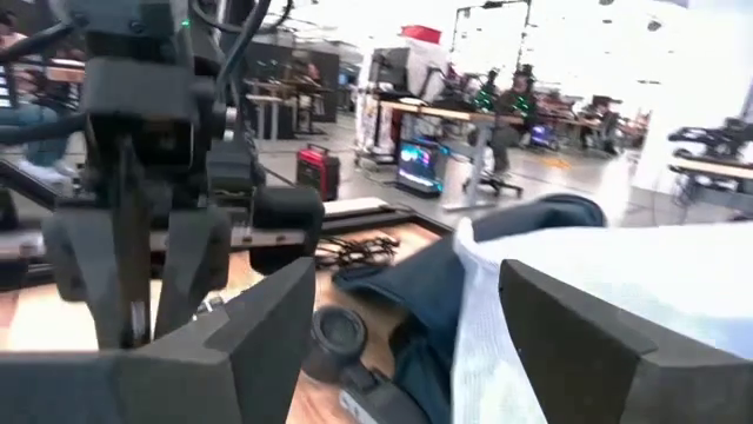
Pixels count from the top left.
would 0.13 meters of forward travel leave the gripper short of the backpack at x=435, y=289 yep
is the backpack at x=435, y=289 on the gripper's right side yep
